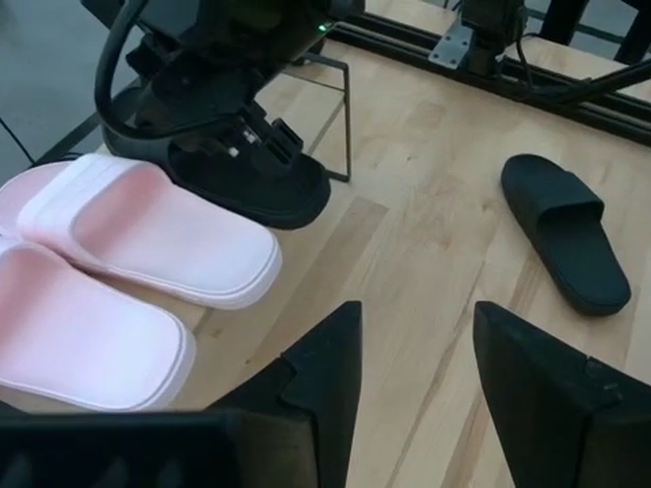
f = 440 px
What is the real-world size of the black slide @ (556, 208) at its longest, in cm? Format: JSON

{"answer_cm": 23.1}

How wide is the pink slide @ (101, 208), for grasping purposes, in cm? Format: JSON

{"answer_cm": 9.4}

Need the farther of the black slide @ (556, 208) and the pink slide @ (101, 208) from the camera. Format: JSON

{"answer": "black slide"}

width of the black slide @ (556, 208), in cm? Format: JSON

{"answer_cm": 9.7}

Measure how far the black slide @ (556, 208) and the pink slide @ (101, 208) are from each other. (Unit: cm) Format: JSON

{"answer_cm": 46.8}

